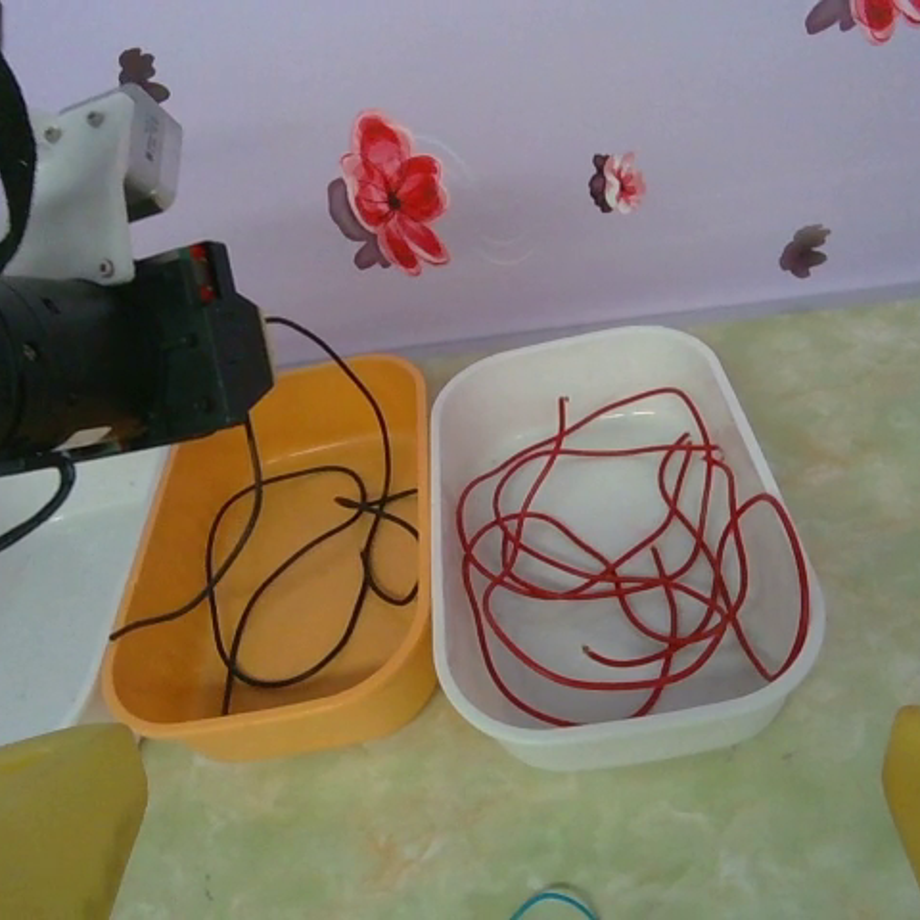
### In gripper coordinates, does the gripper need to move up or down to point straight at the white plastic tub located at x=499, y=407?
down

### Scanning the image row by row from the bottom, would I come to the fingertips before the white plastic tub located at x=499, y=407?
yes

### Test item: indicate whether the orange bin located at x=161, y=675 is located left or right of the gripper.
left

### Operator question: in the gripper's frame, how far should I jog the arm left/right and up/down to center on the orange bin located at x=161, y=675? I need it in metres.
0.176 metres left and 0.190 metres down

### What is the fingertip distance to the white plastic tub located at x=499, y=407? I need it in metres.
0.379 metres

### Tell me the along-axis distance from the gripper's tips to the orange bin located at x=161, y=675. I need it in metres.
0.233 metres

